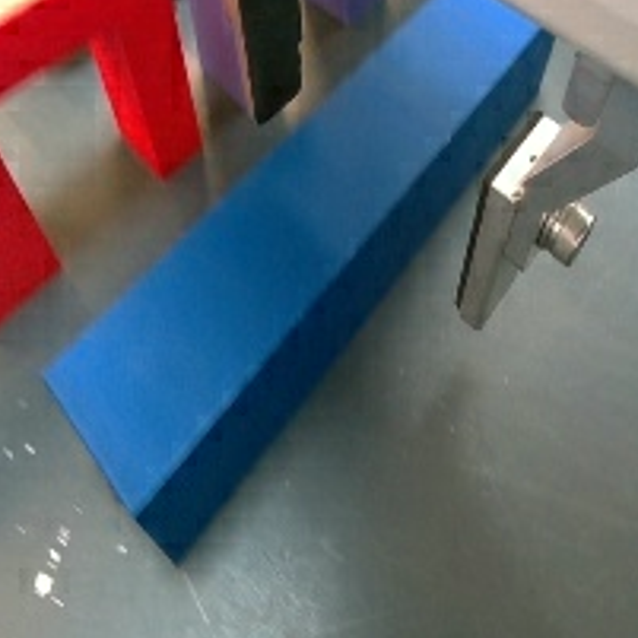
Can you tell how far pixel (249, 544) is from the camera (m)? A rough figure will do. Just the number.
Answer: 0.14
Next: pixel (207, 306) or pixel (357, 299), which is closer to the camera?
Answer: pixel (207, 306)
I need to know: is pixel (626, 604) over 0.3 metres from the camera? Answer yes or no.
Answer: no
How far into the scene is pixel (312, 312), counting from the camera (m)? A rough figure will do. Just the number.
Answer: 0.13
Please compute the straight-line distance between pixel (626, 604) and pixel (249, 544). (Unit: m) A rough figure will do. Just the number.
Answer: 0.10
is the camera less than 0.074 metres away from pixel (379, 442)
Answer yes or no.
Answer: no
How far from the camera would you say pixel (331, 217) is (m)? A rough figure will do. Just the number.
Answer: 0.14
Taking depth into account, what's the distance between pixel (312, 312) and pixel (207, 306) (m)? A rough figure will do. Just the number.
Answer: 0.03
